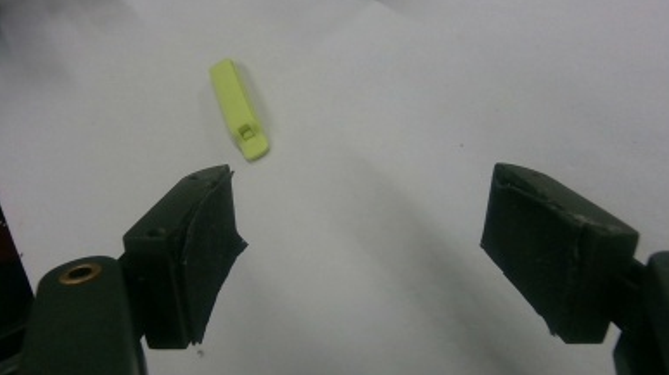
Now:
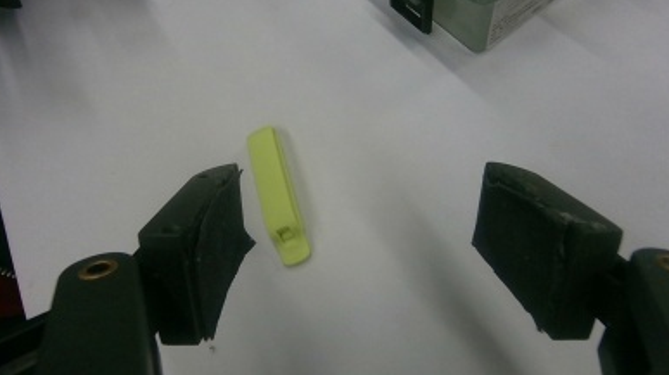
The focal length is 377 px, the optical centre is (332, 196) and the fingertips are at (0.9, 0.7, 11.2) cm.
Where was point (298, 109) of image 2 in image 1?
[252, 47]
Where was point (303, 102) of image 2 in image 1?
[256, 41]
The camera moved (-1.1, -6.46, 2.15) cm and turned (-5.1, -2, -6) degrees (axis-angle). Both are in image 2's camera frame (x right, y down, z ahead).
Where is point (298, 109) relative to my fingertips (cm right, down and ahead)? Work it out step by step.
Match in image 1: (252, 47)
Lens distortion: small
Without the rotation = (252, 47) rotated by (5.1, 2, 6) degrees = (281, 1)
Disparity in y = 1 - 109 = -108 px
Pixels from centre = 1 - 196 = -195 px
Depth = (focal length * move down - pixels from centre * move ahead) / disparity = (377 * (-6.46) - (-195) * 2.15) / (-108) = (-2435.42 - (-419.25)) / (-108) = -2016.17 / (-108) = 18.7 cm
Right of the camera = (x - centre x) * depth / focal length = (298 - 332) * 18.7 / 377 = -1.7 cm
Down from the camera = (y - centre y) * depth / focal length = (109 - 196) * 18.7 / 377 = -4.3 cm
From the fingertips = (right, down, depth) - fingertips = (-1.7, -4.3, 18.7) - (0.9, 0.7, 11.2) = (-2.6, -5.0, 7.5) cm
Between the fingers? no
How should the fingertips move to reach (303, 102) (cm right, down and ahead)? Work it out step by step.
Match in image 1: (256, 41)
Lens distortion: small
Without the rotation = (256, 41) rotated by (5.1, 2, 6) degrees = (286, -6)
Disparity in y = -6 - 102 = -108 px
Pixels from centre = -6 - 196 = -202 px
Depth = (focal length * move down - pixels from centre * move ahead) / disparity = (377 * (-6.46) - (-202) * 2.15) / (-108) = (-2435.42 - (-434.3)) / (-108) = -2001.12 / (-108) = 18.5 cm
Right of the camera = (x - centre x) * depth / focal length = (303 - 332) * 18.5 / 377 = -1.4 cm
Down from the camera = (y - centre y) * depth / focal length = (102 - 196) * 18.5 / 377 = -4.6 cm
From the fingertips = (right, down, depth) - fingertips = (-1.4, -4.6, 18.5) - (0.9, 0.7, 11.2) = (-2.3, -5.3, 7.3) cm
Between the fingers? no
